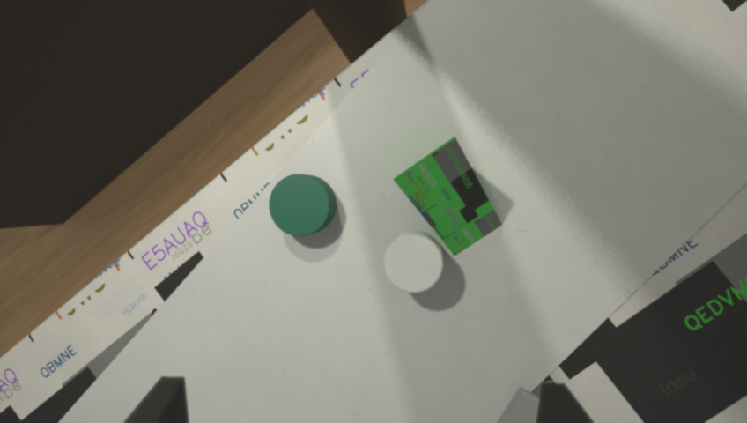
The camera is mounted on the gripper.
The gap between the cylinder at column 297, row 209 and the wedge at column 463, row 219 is 6 cm.
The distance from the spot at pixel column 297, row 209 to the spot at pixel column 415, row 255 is 10 cm.
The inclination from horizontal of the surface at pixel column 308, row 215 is 0°.
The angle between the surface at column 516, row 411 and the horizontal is 1°.
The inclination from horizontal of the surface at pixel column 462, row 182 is 55°.
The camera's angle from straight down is 8°.
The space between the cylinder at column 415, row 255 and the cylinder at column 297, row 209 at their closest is 5 cm.
